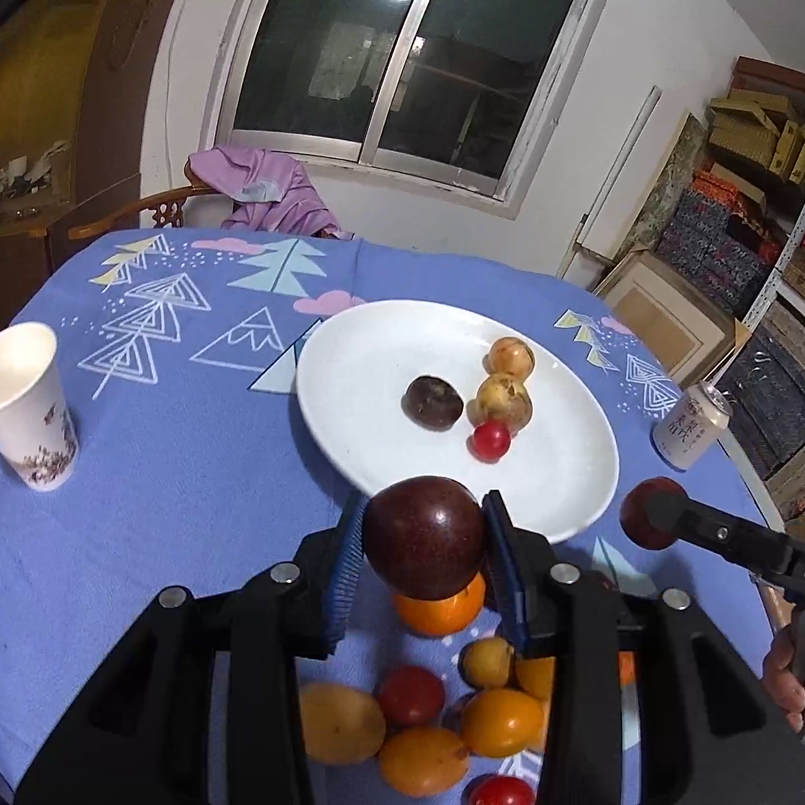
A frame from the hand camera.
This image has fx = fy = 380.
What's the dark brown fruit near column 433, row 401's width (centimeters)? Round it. 4
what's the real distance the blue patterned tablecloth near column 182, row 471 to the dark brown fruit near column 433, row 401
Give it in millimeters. 175
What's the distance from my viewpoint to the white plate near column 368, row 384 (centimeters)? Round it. 29
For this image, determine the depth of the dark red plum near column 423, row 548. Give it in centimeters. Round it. 10
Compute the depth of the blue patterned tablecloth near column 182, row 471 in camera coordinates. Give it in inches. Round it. 8
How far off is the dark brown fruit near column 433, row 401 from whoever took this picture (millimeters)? 268
